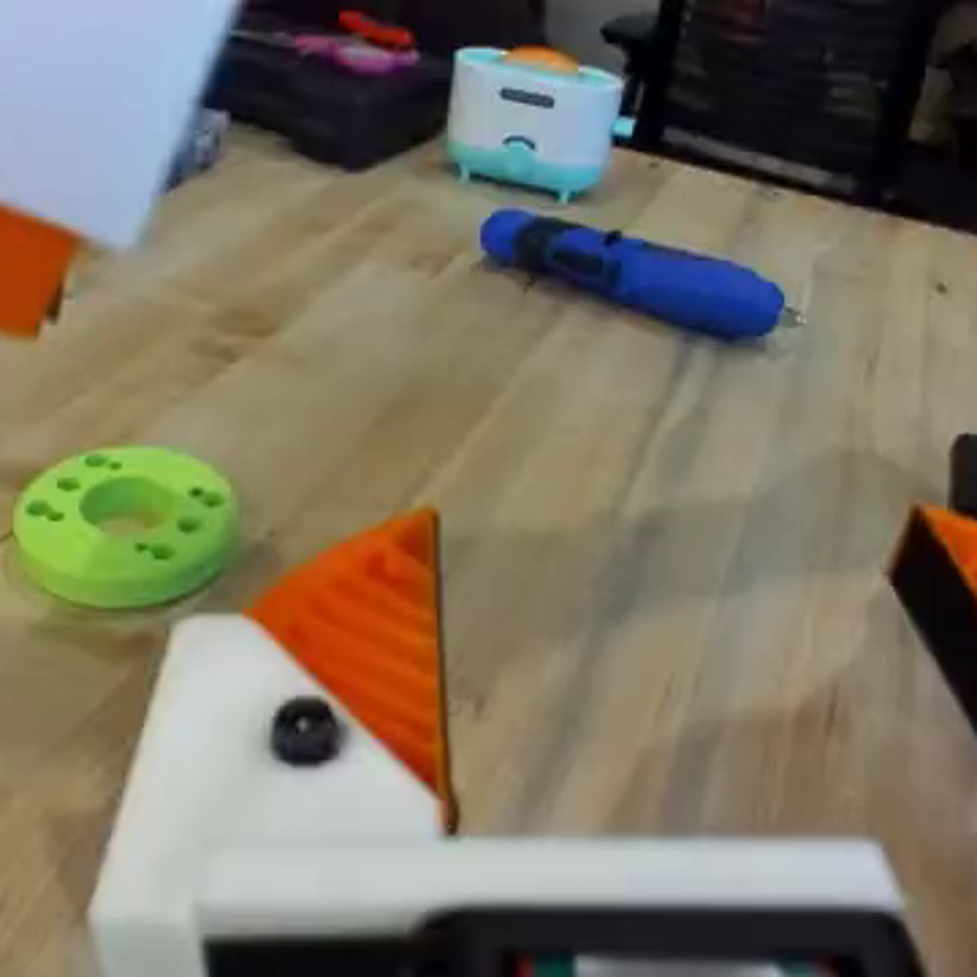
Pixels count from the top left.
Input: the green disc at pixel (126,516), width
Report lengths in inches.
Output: 3.4 in.
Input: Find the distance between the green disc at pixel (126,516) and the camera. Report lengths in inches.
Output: 16.8 in.
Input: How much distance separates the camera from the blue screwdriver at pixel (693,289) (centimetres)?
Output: 62.4 cm.
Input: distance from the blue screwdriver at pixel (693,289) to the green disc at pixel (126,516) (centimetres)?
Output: 38.2 cm.
